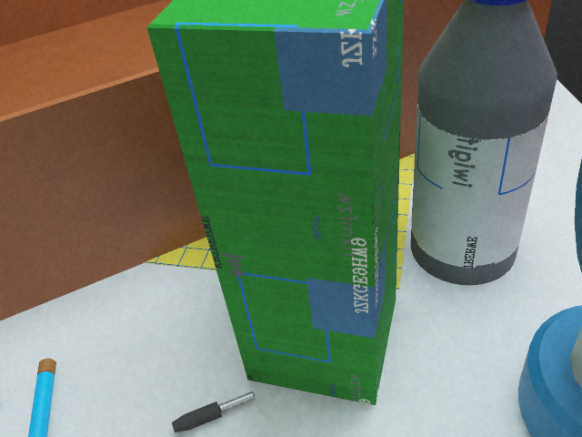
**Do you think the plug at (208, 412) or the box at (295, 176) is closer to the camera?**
The box.

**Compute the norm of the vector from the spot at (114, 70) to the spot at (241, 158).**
About 41.1cm.

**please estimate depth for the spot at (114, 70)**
About 55.7cm.

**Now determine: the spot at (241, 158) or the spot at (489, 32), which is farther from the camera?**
The spot at (489, 32).

